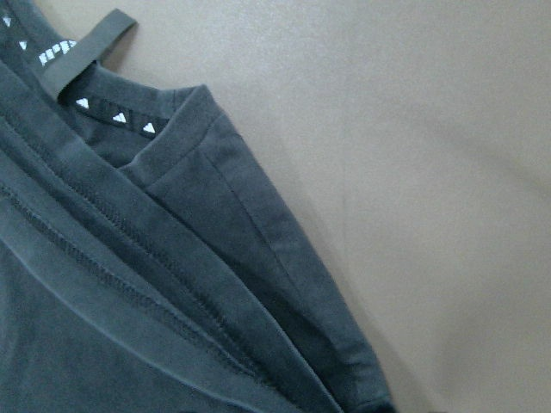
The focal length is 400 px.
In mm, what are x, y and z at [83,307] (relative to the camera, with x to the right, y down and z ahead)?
(-87, 46, 179)

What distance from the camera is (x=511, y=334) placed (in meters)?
0.147

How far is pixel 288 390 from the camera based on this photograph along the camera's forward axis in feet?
0.524

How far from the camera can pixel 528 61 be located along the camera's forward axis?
0.153m

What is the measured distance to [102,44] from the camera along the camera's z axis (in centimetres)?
20.1

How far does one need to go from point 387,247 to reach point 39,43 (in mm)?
205

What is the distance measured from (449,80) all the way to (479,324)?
0.096 metres

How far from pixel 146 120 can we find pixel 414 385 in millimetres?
163

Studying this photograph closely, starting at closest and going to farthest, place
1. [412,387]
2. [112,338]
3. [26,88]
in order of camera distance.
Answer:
[412,387]
[112,338]
[26,88]

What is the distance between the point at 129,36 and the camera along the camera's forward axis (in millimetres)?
200

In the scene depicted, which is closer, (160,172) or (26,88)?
(160,172)

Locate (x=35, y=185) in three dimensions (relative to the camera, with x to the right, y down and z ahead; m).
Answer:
(-0.119, -0.010, 0.197)

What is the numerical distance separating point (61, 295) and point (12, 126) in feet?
0.313

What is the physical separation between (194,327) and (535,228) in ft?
0.460

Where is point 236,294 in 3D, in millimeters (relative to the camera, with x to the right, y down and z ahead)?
(-17, 38, 170)

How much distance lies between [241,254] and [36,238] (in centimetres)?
10.0

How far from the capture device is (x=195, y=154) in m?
0.178

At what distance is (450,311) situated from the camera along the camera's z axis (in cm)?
15.3

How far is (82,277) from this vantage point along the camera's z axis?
182 millimetres

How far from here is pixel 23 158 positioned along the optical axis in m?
0.202

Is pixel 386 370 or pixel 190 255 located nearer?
pixel 386 370

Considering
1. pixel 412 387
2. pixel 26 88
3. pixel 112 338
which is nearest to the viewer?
pixel 412 387

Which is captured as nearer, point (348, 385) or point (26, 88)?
point (348, 385)
